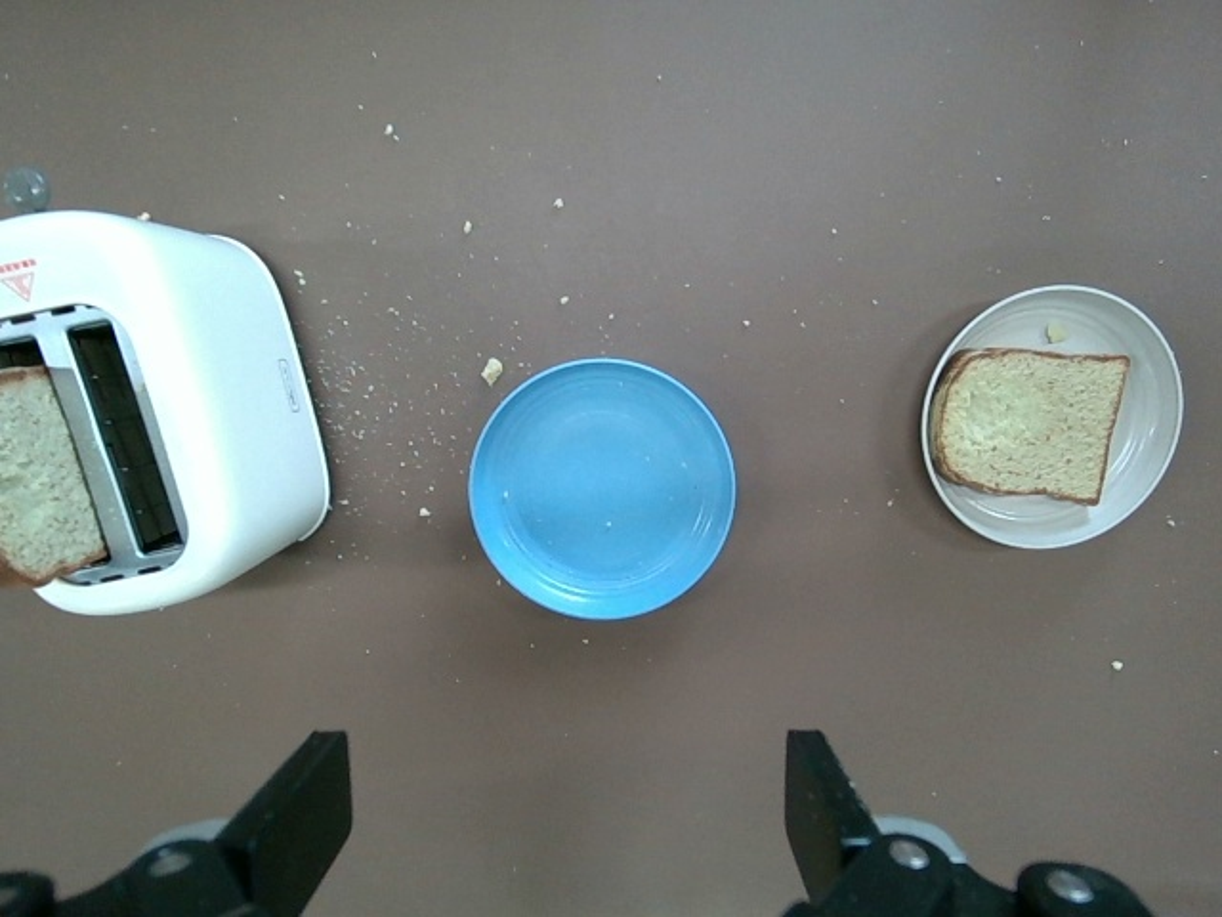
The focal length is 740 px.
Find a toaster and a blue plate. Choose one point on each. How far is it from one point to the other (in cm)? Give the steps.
Toaster: pixel (155, 323), depth ≈ 39.2 cm
Blue plate: pixel (600, 467), depth ≈ 56.4 cm
Gap across the image ≈ 24.6 cm
Depth gap = 56.4 - 39.2 = 17.2 cm
Total distance = √(gap across the image² + depth gap²) = √(24.6² + 17.2²) = 30.0 cm
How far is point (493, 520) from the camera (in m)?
0.560
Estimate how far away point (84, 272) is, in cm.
38.3
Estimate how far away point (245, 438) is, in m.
0.439
